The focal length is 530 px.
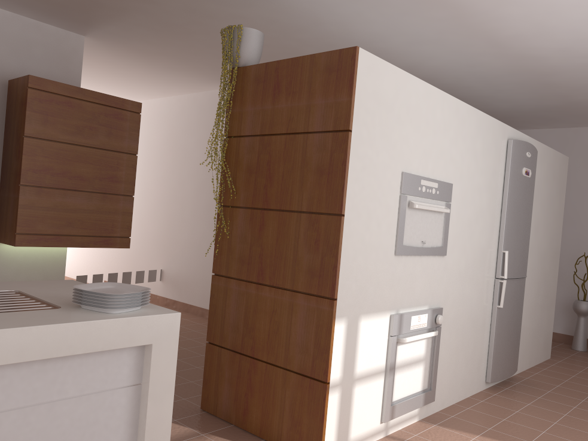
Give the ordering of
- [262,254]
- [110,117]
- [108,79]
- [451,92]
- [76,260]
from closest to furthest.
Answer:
[262,254], [110,117], [451,92], [108,79], [76,260]

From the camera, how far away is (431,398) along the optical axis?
3.30 m

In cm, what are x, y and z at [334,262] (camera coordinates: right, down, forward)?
(19, 20, 252)

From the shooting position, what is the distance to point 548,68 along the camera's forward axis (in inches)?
163

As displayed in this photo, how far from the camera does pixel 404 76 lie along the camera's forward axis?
284cm

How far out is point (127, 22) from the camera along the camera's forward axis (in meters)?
3.91

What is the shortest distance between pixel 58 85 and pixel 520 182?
3.52 m

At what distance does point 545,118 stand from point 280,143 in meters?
4.23

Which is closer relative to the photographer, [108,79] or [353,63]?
[353,63]

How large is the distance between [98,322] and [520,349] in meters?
3.97

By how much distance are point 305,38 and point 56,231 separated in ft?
7.63

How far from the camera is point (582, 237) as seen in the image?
6084 mm

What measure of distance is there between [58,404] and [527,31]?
11.1 feet

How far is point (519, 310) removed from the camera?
14.1 ft

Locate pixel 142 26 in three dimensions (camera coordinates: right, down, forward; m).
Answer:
(-1.14, -1.45, 3.98)

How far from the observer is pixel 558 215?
515 cm

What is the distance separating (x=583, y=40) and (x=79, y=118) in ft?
11.7

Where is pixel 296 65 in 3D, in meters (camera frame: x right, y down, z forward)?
(0.01, -0.80, 2.75)

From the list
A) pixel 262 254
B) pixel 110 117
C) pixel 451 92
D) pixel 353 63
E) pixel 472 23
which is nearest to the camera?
pixel 353 63

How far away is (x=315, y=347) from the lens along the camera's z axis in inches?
101

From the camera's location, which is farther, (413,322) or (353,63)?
(413,322)

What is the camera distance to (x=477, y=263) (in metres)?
3.74

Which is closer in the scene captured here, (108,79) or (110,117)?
(110,117)
